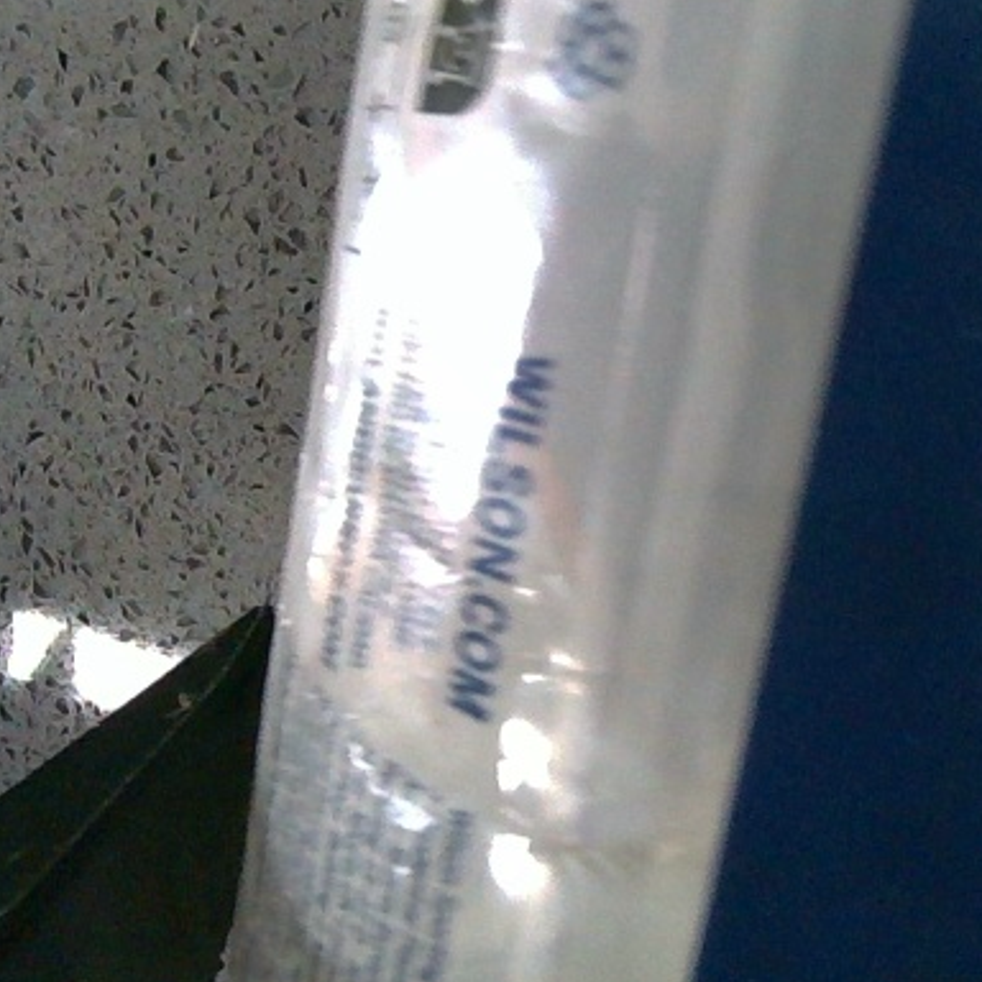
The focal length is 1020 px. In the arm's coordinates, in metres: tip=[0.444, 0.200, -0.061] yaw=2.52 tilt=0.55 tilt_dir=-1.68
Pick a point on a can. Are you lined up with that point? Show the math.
Can: at (773, 88)
Going straight down, the gripper lands at: (686, 641)
Error right in the image: about 0.014 m
Error up in the image: about 0.041 m
Image right, in the arm's axes = (cos(yaw), sin(yaw)) = (cos(2.52), sin(2.52)) = (-0.813, 0.582)
Image up, in the arm's axes = (-sin(yaw), cos(yaw)) = (-0.582, -0.813)
Move = error right * image right + error up * image up = 0.014 * (-0.813, 0.582) + 0.041 * (-0.582, -0.813) = (-0.035, -0.025) m
New position = tip + move = (0.444, 0.200) + (-0.035, -0.025) = (0.409, 0.175) m
Distance to move = sqrt((-0.035)^2 + (-0.025)^2) = 0.043 m
Lined up (within 0.02 m)? 0.043 >= 0.02, so no
